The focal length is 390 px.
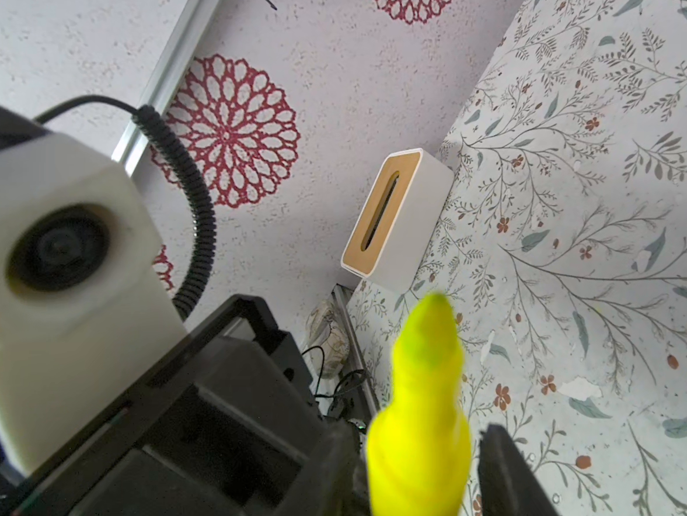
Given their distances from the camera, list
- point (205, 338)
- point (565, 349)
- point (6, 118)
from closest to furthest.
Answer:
point (6, 118) → point (205, 338) → point (565, 349)

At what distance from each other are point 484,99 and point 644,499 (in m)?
0.47

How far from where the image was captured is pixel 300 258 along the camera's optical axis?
0.71m

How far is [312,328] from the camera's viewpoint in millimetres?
676

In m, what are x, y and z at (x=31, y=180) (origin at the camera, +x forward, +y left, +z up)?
(0.091, 0.061, 0.015)

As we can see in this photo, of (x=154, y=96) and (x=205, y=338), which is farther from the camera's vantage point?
(x=154, y=96)

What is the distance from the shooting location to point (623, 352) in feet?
0.79

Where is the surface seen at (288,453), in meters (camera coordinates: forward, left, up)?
(0.113, 0.013, -0.048)

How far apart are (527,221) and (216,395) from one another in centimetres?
33.0

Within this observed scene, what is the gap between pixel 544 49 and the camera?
0.44 metres

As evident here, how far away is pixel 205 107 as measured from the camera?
0.59m

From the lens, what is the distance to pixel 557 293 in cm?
30.5

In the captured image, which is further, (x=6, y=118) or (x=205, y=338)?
(x=205, y=338)

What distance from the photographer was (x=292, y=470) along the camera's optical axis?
11.5 centimetres

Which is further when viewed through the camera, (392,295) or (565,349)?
(392,295)

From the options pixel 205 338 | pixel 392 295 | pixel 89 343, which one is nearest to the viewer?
pixel 89 343

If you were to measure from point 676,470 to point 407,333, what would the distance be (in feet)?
0.79

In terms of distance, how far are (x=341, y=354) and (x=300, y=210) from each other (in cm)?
23.5

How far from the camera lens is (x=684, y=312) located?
0.703 feet

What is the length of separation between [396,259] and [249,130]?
11.73 inches

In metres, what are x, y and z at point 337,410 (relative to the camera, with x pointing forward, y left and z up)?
(0.536, 0.002, -0.183)

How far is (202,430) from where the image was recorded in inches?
5.30

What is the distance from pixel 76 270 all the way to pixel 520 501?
10.7cm
